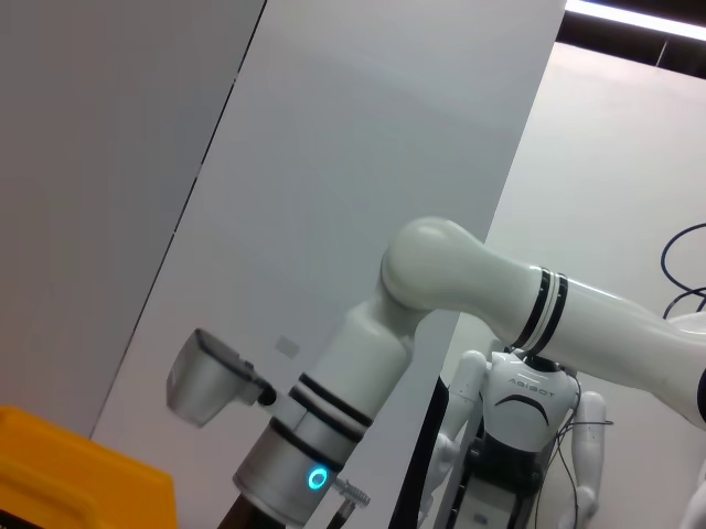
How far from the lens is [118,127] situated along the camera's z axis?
0.732 metres

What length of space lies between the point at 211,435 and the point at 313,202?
13.39 inches

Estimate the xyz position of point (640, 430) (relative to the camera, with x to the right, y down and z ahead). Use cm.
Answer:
(114.7, 63.7, 264.0)

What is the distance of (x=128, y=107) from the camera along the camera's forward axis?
739 millimetres

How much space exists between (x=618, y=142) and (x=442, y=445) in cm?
139.7

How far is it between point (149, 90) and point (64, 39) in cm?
15.4

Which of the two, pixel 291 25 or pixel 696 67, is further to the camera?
pixel 696 67

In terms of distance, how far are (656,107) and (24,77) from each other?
2658 millimetres

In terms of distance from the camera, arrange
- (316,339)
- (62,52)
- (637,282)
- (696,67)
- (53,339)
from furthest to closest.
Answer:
(696,67)
(637,282)
(316,339)
(53,339)
(62,52)

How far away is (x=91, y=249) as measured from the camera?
0.755 metres

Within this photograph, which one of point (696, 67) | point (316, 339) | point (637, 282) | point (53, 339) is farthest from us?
point (696, 67)

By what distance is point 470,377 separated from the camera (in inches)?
94.81

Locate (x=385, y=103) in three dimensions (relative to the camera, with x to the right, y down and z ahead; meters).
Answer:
(0.055, -0.228, 0.929)

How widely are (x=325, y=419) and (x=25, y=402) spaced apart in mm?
379

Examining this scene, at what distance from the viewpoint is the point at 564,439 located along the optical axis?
2.564 meters

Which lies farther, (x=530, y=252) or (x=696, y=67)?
(x=696, y=67)

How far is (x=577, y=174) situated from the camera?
8.848ft

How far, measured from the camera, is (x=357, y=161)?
3.024ft

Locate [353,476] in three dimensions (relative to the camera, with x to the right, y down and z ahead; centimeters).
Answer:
(1.0, 27.0, 86.9)

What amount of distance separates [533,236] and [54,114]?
2300 millimetres

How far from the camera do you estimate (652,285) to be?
2615 mm

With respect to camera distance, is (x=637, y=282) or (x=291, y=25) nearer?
(x=291, y=25)

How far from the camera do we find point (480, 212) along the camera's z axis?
0.906 metres
